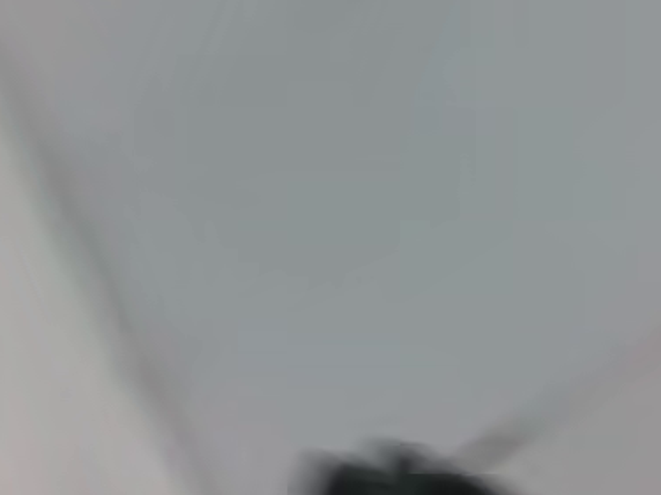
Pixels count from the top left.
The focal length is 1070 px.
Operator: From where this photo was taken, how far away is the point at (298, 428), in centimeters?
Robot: 74.1
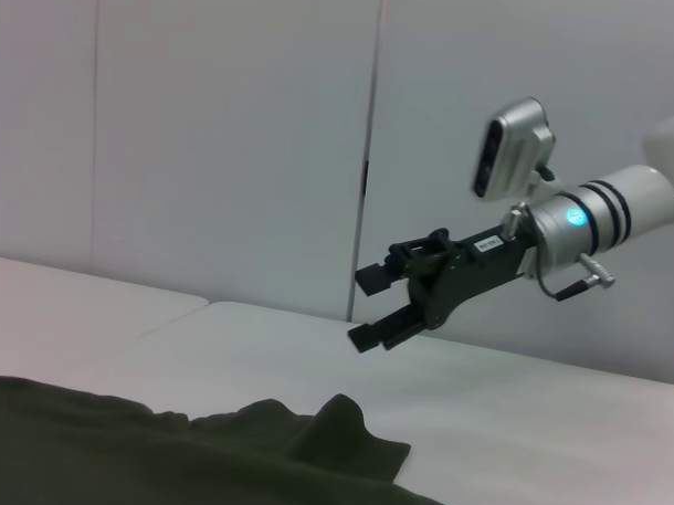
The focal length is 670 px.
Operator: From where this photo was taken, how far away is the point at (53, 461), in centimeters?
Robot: 45.2
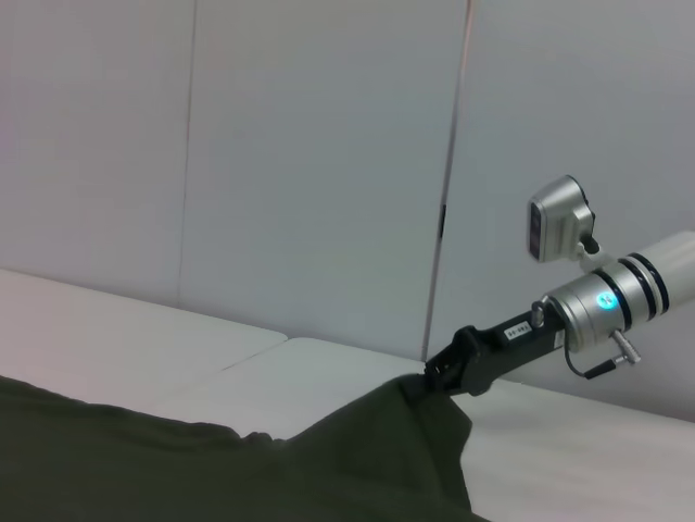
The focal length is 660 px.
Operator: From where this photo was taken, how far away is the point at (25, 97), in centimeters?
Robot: 103.8
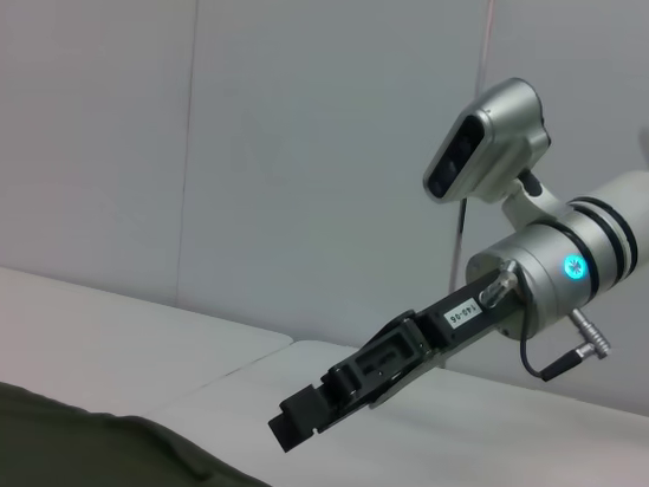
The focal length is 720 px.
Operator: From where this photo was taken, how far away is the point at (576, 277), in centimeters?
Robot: 47.8
